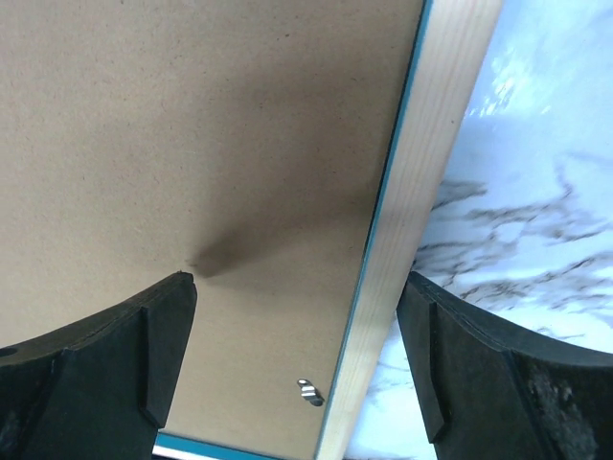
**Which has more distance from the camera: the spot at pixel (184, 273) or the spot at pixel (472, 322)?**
the spot at pixel (184, 273)

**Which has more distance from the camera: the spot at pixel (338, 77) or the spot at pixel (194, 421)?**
the spot at pixel (194, 421)

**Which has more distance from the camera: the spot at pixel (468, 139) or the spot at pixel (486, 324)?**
the spot at pixel (468, 139)

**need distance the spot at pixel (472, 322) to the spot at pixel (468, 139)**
5.8 centimetres

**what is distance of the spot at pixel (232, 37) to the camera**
10.9 centimetres

